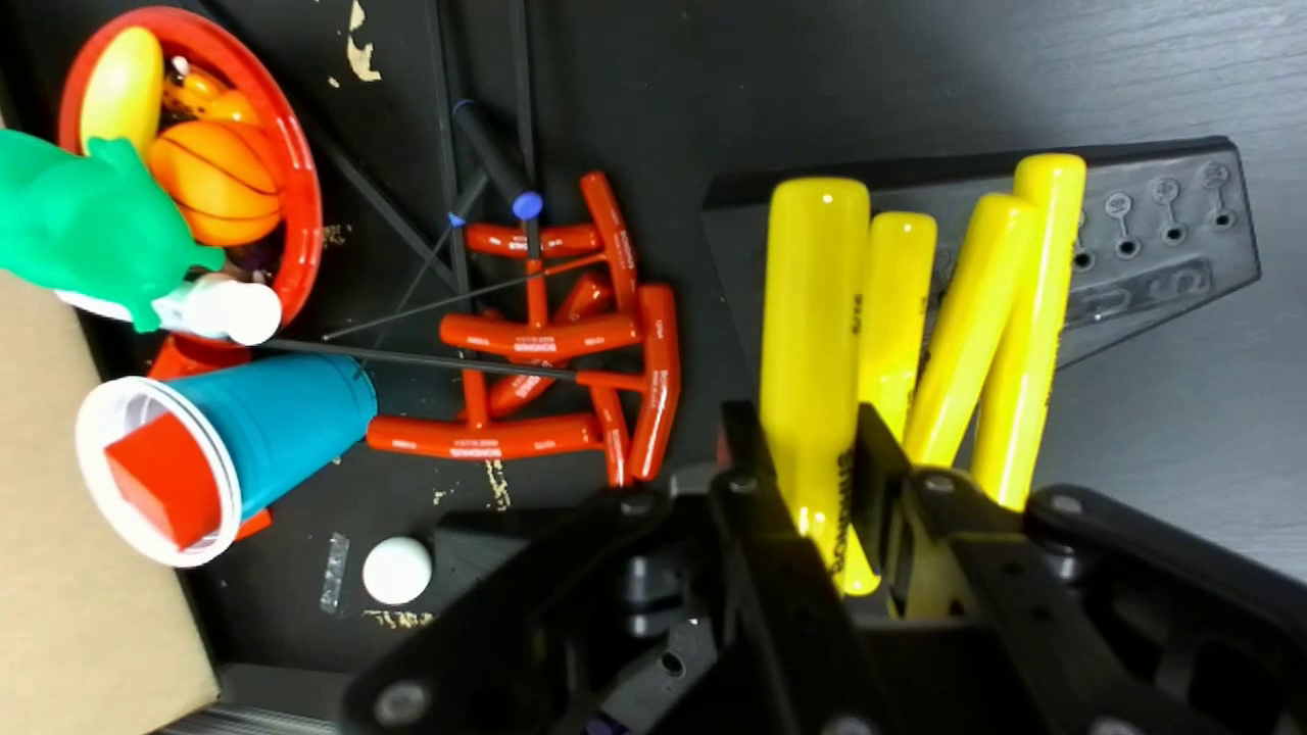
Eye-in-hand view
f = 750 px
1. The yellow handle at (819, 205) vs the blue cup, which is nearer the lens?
yellow handle
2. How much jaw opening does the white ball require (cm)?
4.0
